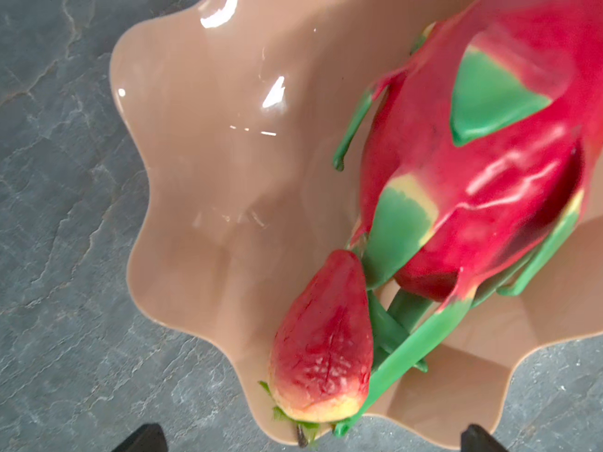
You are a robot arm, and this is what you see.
Seen from the camera, does reaching the red dragon fruit at (498,158) from its left put the hand between the small red fruit at (323,345) and the red dragon fruit at (498,158)?

yes

Which vertical line of a 3x3 composition grid lies farther from the red dragon fruit at (498,158): right or left?

left

